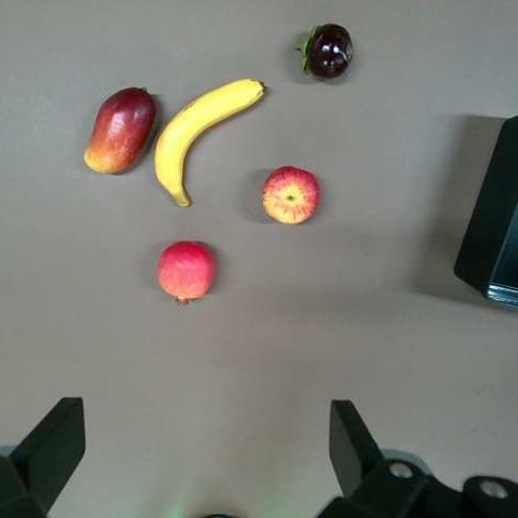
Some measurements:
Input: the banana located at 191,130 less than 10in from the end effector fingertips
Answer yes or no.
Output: no
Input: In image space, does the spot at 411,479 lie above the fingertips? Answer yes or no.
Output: no
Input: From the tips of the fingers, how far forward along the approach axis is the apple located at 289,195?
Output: 36.9cm
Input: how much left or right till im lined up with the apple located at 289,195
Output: 8.0cm right
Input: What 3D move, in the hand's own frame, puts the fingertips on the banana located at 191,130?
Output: 4.4cm left, 20.0cm up and 39.1cm forward
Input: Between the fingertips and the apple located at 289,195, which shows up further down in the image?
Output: the fingertips
